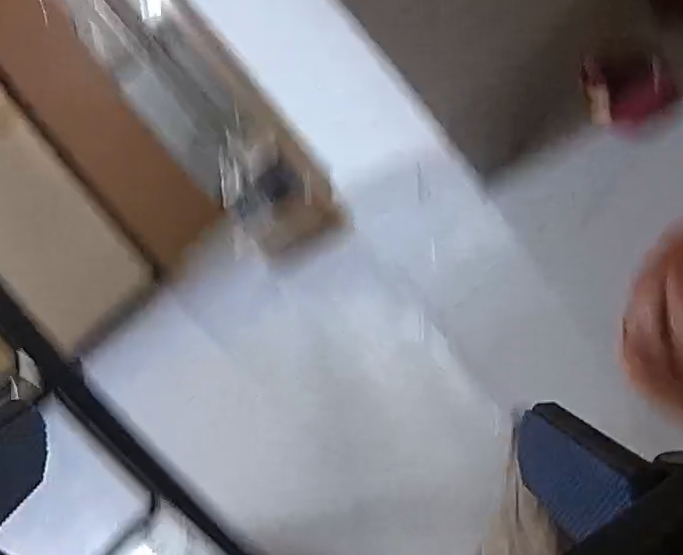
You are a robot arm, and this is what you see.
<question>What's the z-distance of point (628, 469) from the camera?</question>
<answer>Point (628, 469) sits about 3.8 inches away.</answer>
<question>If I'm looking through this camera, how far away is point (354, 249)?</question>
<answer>Looks like 46.2 inches.</answer>
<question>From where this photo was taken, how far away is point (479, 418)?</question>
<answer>Depth: 21.9 inches.</answer>
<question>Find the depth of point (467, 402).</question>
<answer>About 23.0 inches.</answer>
